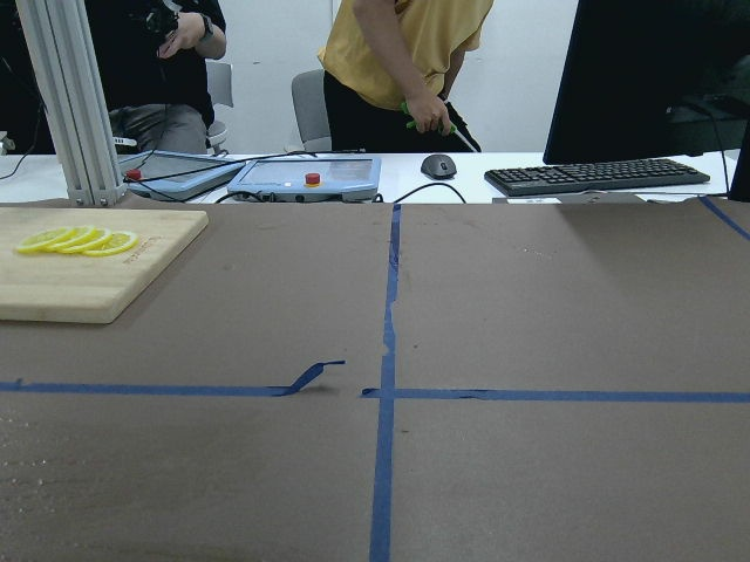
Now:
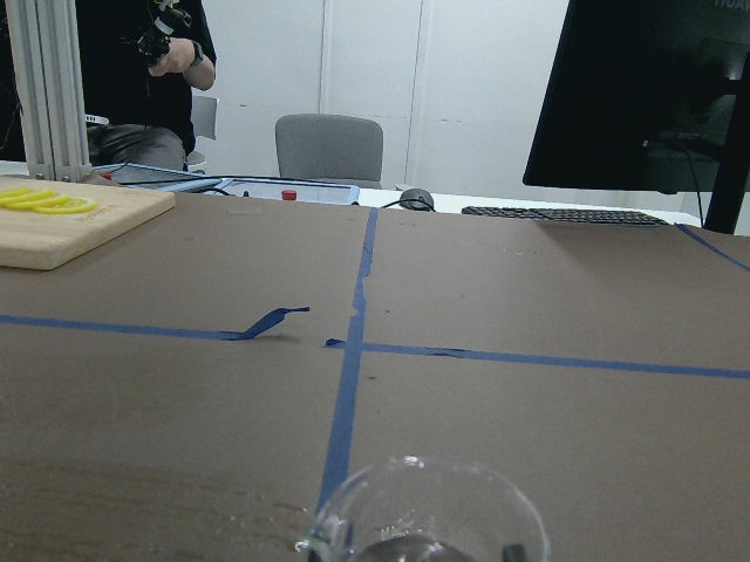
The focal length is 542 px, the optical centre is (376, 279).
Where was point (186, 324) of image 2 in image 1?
[237, 380]
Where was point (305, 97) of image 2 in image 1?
[317, 48]
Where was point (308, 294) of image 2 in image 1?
[342, 331]
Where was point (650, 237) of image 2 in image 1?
[671, 216]
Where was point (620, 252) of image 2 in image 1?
[641, 241]
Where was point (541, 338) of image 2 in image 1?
[559, 368]
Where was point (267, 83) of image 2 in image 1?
[279, 37]
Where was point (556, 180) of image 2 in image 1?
[577, 158]
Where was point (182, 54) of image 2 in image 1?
[191, 29]
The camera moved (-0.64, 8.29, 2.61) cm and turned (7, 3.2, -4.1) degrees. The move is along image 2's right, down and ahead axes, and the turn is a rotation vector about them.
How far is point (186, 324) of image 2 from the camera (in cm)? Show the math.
Match in image 1: (237, 380)
Lens distortion: small
Without the rotation = (237, 380) rotated by (-7, -3.2, 4.1) degrees = (190, 441)
Disparity in y = 441 - 324 = 117 px
Pixels from centre = 441 - 279 = 162 px
Depth = (focal length * move down - pixels from centre * move ahead) / disparity = (542 * 8.29 - 162 * 2.61) / 117 = (4493.18 - 422.82) / 117 = 4070.36 / 117 = 34.8 cm
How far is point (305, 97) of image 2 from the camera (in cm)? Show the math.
Match in image 1: (317, 48)
Lens distortion: small
Without the rotation = (317, 48) rotated by (-7, -3.2, 4.1) degrees = (303, 117)
Disparity in y = 117 - 97 = 20 px
Pixels from centre = 117 - 279 = -162 px
Depth = (focal length * move down - pixels from centre * move ahead) / disparity = (542 * 8.29 - (-162) * 2.61) / 20 = (4493.18 - (-422.82)) / 20 = 4916 / 20 = 245.8 cm
